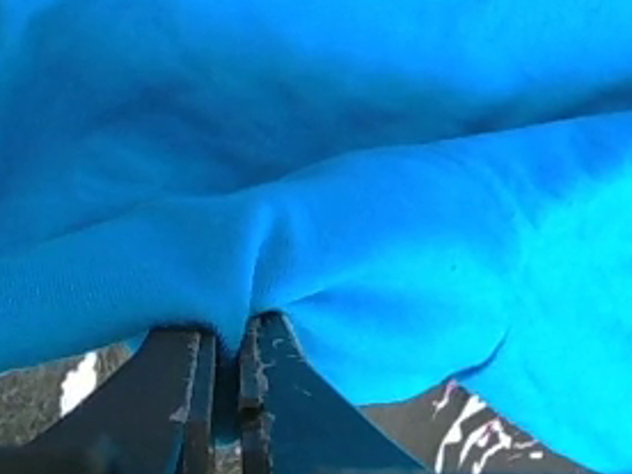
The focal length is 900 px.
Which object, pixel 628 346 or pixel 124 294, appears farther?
pixel 628 346

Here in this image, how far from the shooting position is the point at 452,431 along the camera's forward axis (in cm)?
30.5

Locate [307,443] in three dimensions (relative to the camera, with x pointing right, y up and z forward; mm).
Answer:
(-1, -19, 82)

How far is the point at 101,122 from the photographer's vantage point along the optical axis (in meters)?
0.205

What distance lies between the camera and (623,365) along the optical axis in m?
0.335

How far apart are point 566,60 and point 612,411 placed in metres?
0.138

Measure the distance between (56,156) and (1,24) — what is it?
0.033 meters

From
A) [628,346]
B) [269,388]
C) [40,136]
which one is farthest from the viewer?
[628,346]

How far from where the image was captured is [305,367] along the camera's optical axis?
0.339ft

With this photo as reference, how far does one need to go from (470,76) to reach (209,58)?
0.082m

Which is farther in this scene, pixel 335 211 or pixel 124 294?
pixel 335 211

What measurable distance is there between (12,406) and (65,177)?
6.0cm

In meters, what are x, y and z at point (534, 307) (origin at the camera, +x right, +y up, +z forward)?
(0.071, -0.023, 0.300)

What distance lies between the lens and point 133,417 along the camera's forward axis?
8.7 cm

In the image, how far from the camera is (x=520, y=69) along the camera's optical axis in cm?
26.5

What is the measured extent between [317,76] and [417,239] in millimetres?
60

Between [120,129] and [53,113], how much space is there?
0.017 meters

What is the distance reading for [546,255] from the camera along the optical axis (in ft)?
0.966

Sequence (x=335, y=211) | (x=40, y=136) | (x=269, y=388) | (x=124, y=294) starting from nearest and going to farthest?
(x=269, y=388)
(x=124, y=294)
(x=335, y=211)
(x=40, y=136)

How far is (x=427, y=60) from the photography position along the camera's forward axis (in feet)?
0.809

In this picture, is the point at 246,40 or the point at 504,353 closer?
the point at 246,40

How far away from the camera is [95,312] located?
0.439 ft

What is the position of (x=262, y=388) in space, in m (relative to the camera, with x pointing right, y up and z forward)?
(-0.006, -0.016, 0.098)
